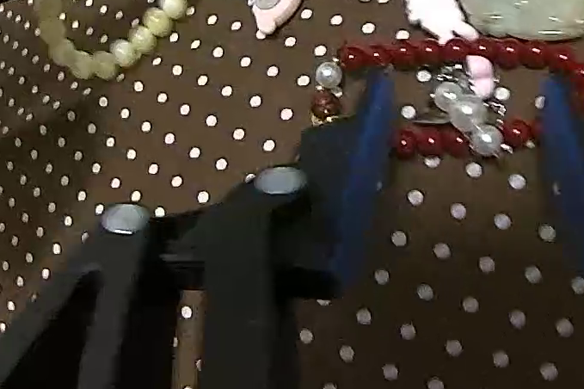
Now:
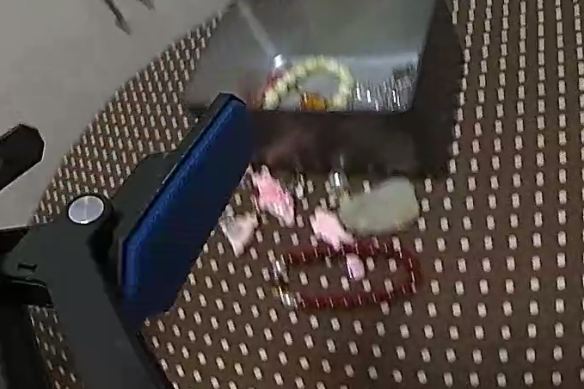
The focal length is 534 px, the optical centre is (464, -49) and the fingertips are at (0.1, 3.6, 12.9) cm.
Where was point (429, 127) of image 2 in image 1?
out of view
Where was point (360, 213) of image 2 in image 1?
out of view
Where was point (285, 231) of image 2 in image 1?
[357, 7]
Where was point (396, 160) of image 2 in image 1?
out of view
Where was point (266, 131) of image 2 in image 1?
out of view
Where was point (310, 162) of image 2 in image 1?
out of view
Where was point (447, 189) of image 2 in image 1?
out of view
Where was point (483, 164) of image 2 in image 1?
out of view
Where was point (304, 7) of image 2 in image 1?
out of view
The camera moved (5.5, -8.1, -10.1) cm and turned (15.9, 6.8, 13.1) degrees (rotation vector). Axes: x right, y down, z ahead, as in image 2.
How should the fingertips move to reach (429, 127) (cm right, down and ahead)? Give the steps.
Match in image 1: out of view, so can't triangulate
Depth by eye ≈ 25.4 cm
Right of the camera ≈ -1.7 cm
Down from the camera ≈ 8.7 cm
Offset = (right, down, depth) - fingertips = (-1.7, 8.7, 25.4) - (0.1, 3.6, 12.9) = (-1.8, 5.1, 12.5) cm
Between the fingers? no
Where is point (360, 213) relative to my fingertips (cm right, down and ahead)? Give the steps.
Match in image 1: out of view, so can't triangulate
Depth by eye ≈ 25.0 cm
Right of the camera ≈ -5.4 cm
Down from the camera ≈ 13.6 cm
Offset = (right, down, depth) - fingertips = (-5.4, 13.6, 25.0) - (0.1, 3.6, 12.9) = (-5.5, 10.0, 12.1) cm
Between the fingers? no
